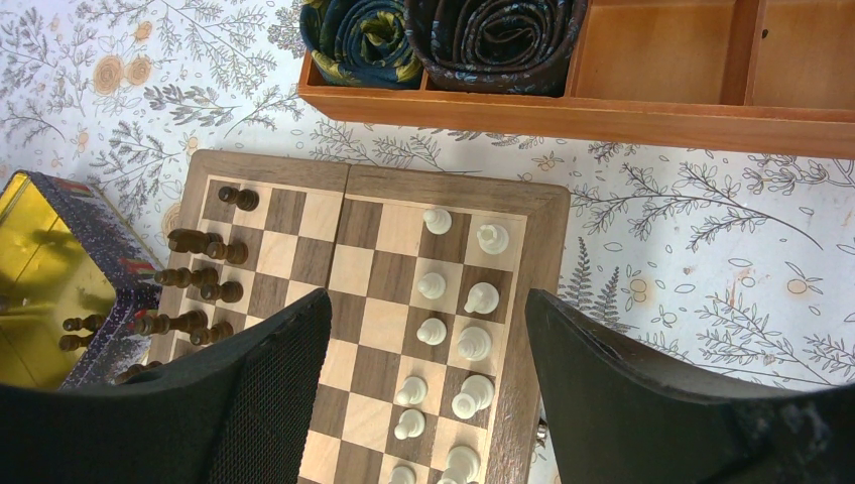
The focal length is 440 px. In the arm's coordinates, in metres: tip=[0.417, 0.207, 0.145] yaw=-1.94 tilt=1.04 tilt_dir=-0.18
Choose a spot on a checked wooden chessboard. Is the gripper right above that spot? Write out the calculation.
Checked wooden chessboard: at (334, 232)
Going straight down, the gripper lands at: (485, 303)
Gap right in the picture ≈ -0.104 m
Gap up in the picture ≈ 0.048 m
Picture right, in the arm's axes = (cos(yaw), sin(yaw)) = (cos(-1.94), sin(-1.94)) = (-0.361, -0.933)
Picture up, in the arm's axes = (-sin(yaw), cos(yaw)) = (0.933, -0.361)
Move = gap right × picture right + gap up × picture up = -0.104 × (-0.361, -0.933) + 0.048 × (0.933, -0.361) = (0.082, 0.080) m
Target = tip + move = (0.417, 0.207) + (0.082, 0.080) = (0.499, 0.287) m
Distance to move = √(0.082² + 0.080²) = 0.115 m
Lined up (within 0.02 m)? 0.115 ≥ 0.02, so no
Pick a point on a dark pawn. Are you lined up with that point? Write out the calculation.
Dark pawn: at (236, 197)
Going straight down, the gripper lands at: (485, 303)
Gap right in the picture ≈ -0.173 m
Gap up in the picture ≈ 0.073 m
Picture right, in the arm's axes = (cos(yaw), sin(yaw)) = (cos(-1.94), sin(-1.94)) = (-0.361, -0.933)
Picture up, in the arm's axes = (-sin(yaw), cos(yaw)) = (0.933, -0.361)
Move = gap right × picture right + gap up × picture up = -0.173 × (-0.361, -0.933) + 0.073 × (0.933, -0.361) = (0.131, 0.135) m
Target = tip + move = (0.417, 0.207) + (0.131, 0.135) = (0.548, 0.342) m
Distance to move = √(0.131² + 0.135²) = 0.188 m
Lined up (within 0.02 m)? 0.188 ≥ 0.02, so no
